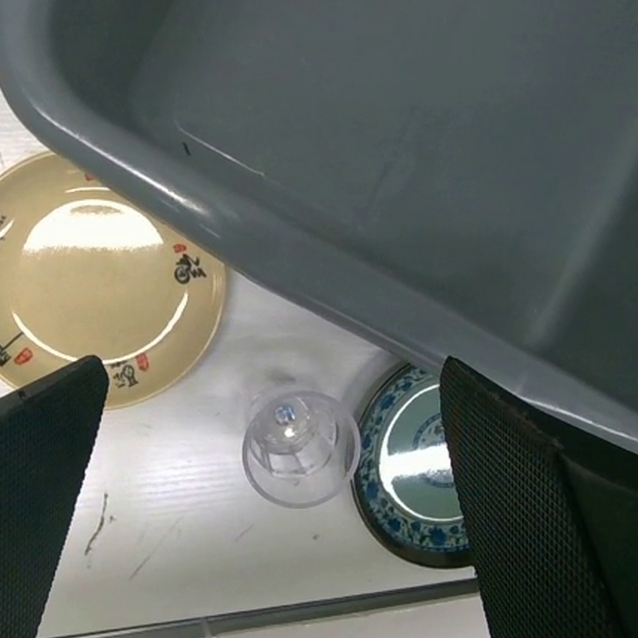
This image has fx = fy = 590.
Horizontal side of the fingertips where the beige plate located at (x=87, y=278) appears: left
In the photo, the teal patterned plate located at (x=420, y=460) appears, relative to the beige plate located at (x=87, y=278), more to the right.
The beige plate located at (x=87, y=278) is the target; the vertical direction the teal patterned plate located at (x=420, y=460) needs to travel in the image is up.
